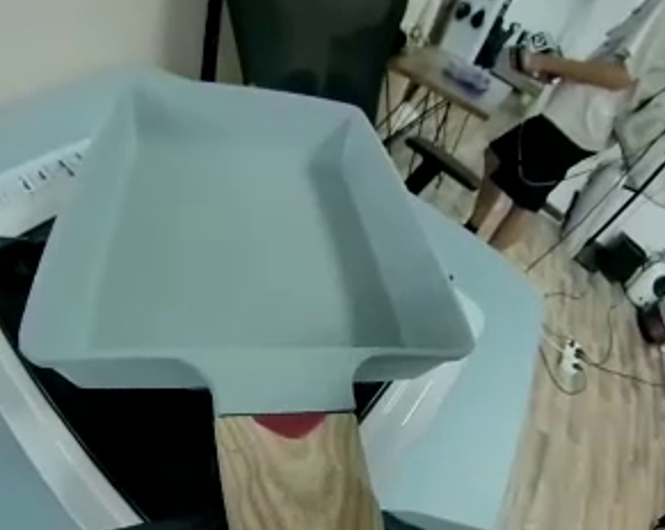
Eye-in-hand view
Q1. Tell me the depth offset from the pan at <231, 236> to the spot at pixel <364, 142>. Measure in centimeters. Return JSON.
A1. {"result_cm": 3.6}

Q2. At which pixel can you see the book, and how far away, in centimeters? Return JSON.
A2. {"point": null, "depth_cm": null}

